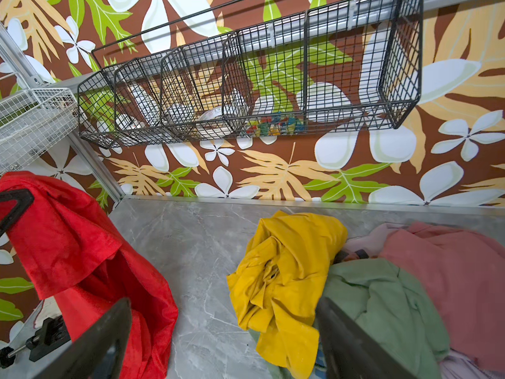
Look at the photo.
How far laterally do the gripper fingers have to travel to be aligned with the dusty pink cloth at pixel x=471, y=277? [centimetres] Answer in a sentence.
For the fingers to line up with the dusty pink cloth at pixel x=471, y=277, the hand should shift 36.0 centimetres right.
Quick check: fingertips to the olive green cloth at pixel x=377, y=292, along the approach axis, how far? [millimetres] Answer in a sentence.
In the pointing direction, the distance still to close between the jaws and the olive green cloth at pixel x=377, y=292 is 145 millimetres.
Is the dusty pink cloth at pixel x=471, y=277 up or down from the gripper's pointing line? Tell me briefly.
Move down.
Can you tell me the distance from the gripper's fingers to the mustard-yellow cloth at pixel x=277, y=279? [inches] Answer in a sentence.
The mustard-yellow cloth at pixel x=277, y=279 lies roughly 11.5 inches from the fingertips.
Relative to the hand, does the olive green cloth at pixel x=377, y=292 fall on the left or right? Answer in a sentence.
In this image, the olive green cloth at pixel x=377, y=292 sits on the gripper's right.
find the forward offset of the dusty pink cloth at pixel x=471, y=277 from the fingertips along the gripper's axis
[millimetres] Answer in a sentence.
The forward offset of the dusty pink cloth at pixel x=471, y=277 from the gripper's fingertips along the gripper's axis is 153 millimetres.
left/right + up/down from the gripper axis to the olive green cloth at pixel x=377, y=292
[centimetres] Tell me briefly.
Shift 22.5 centimetres right and 17.4 centimetres down.
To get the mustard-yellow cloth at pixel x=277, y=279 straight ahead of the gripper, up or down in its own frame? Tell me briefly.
It's down.
